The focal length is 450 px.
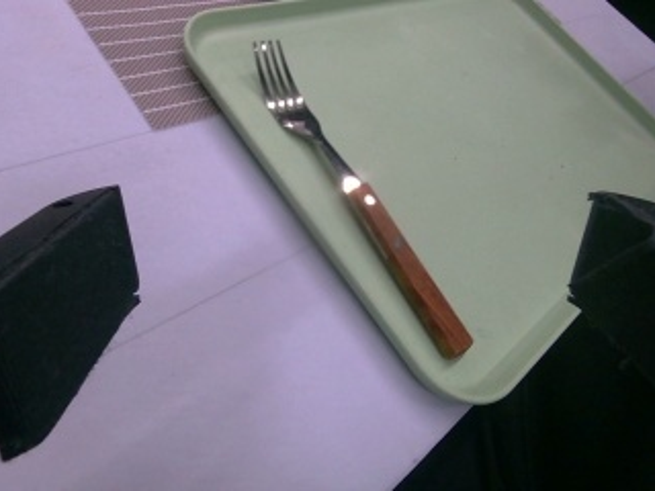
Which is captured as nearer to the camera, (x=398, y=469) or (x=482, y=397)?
(x=398, y=469)

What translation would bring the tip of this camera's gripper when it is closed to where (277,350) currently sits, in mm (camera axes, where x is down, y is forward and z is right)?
(49, 81, -25)

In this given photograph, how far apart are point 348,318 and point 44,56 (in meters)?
0.200

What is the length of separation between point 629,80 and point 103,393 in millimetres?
559

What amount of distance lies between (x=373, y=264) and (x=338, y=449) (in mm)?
89

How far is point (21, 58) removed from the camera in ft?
0.704

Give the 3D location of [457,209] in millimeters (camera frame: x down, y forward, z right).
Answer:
(-22, 270, 78)

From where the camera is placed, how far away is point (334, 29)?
315mm

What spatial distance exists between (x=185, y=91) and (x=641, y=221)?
0.229m

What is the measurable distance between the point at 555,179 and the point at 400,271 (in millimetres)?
177

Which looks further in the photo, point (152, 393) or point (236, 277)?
point (236, 277)

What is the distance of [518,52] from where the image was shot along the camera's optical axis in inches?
15.81

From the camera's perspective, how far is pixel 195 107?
240 mm

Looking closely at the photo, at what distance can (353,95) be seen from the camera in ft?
0.940

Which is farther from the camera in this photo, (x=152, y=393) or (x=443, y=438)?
(x=443, y=438)

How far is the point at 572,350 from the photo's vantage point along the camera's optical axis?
10.19 inches

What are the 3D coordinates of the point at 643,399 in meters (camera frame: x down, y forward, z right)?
(0.086, 0.248, 0.177)

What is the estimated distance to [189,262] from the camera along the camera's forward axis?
194mm

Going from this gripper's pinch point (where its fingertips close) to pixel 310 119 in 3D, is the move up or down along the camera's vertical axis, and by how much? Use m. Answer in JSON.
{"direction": "up", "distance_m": 0.068}

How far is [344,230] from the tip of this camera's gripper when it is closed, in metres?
0.124

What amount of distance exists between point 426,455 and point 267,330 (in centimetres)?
8.7

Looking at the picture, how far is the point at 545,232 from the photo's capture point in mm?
289

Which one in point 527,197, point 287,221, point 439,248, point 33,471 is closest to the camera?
point 33,471

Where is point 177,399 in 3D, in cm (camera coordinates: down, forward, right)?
(5.8, 16.5, -5.6)

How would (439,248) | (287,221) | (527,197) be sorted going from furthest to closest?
(527,197) → (439,248) → (287,221)

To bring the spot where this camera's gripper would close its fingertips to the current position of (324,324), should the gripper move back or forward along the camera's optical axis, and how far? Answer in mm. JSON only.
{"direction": "forward", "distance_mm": 96}

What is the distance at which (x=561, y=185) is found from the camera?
1.060ft
